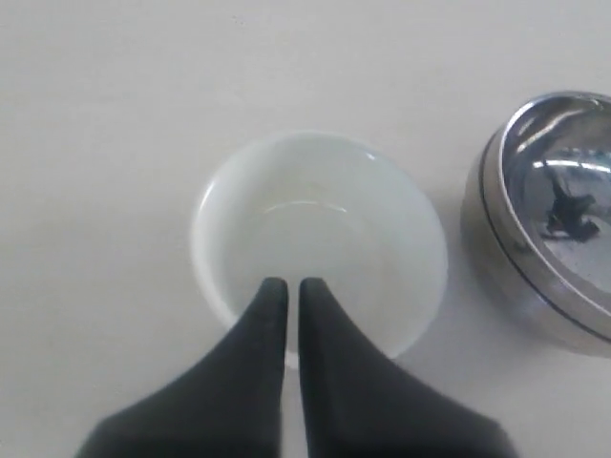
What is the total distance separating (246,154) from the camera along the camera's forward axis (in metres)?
0.24

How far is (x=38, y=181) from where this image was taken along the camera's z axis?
29.2 cm

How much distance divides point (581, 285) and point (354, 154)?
132mm

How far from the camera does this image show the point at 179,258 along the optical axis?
10.73 inches

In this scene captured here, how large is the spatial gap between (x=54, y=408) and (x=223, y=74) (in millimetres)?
241

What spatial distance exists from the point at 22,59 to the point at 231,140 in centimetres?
16.7

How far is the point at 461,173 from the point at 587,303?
0.445 ft

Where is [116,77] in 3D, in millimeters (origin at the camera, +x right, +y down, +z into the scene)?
(-135, -94, 343)

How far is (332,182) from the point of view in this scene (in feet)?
0.90

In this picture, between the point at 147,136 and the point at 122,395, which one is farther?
the point at 147,136

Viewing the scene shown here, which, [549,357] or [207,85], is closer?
[549,357]

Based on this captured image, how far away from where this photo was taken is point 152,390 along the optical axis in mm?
234

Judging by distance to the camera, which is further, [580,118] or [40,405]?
[580,118]

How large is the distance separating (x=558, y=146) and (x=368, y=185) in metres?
0.12

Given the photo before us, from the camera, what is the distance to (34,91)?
0.33 metres

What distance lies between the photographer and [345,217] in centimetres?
28.5

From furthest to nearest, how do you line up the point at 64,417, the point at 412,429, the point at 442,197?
the point at 442,197 → the point at 64,417 → the point at 412,429

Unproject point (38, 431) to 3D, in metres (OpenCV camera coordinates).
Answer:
(-0.123, 0.104, 0.221)

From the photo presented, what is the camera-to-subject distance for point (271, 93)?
348 mm

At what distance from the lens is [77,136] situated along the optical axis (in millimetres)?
312

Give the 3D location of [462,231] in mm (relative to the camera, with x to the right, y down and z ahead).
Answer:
(90, 13, 268)

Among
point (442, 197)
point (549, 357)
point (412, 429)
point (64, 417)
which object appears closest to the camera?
point (412, 429)

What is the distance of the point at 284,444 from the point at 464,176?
0.675ft
